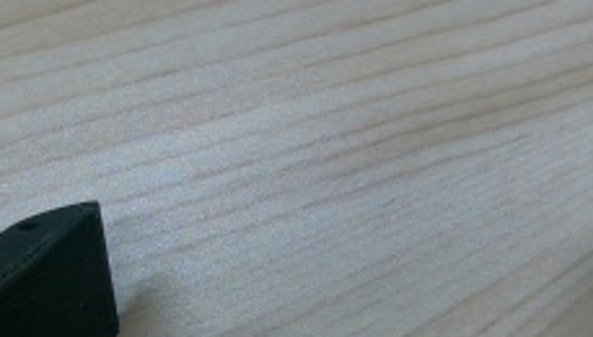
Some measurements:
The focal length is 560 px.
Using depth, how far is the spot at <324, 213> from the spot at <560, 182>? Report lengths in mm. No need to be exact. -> 51 mm.
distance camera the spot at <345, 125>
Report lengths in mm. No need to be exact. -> 127 mm.
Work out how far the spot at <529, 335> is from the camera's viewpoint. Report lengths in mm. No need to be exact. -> 101 mm.
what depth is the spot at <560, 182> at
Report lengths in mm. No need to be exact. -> 117 mm.
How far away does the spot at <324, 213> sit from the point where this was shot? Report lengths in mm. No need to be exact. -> 117 mm.
